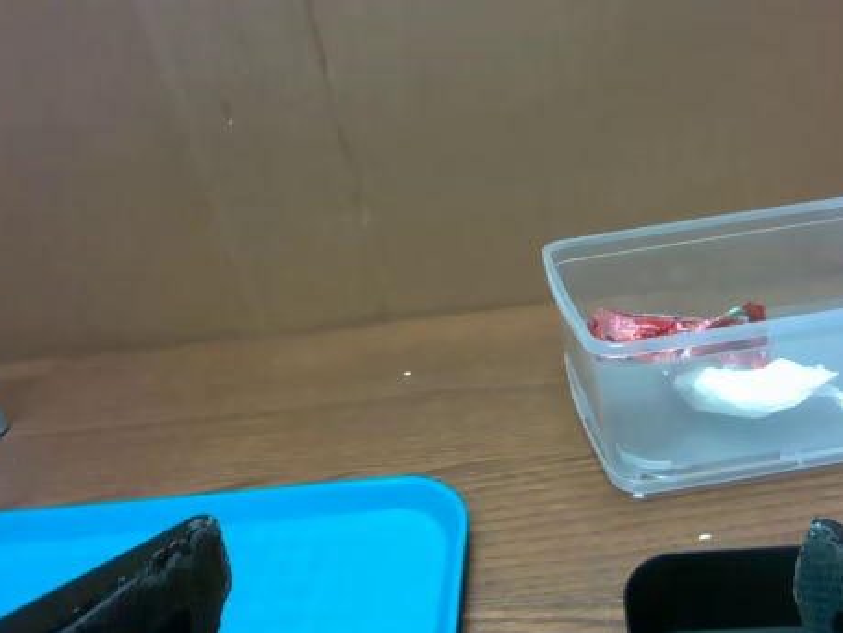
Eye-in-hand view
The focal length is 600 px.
[INFO] in-plane offset from the gripper's centerline to the black tray located at (709, 598): 0.088 meters to the right, 0.148 meters down.
[INFO] tool tip to the white tissue located at (742, 394): 0.273 meters.
[INFO] the red foil wrapper located at (615, 325) left/right of gripper: Right.
